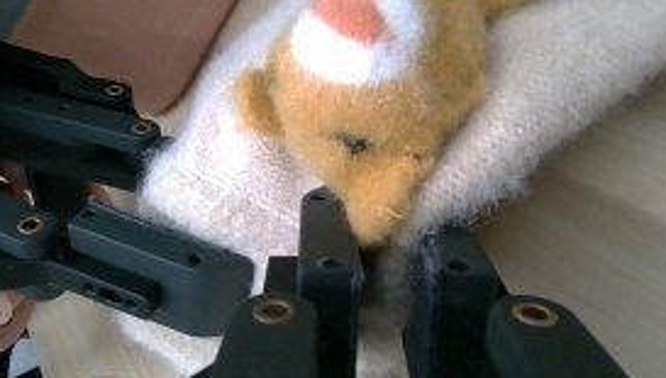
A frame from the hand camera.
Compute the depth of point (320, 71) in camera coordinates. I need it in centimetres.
9.3
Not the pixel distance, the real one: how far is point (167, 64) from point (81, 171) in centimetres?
8.1
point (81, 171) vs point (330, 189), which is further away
point (81, 171)
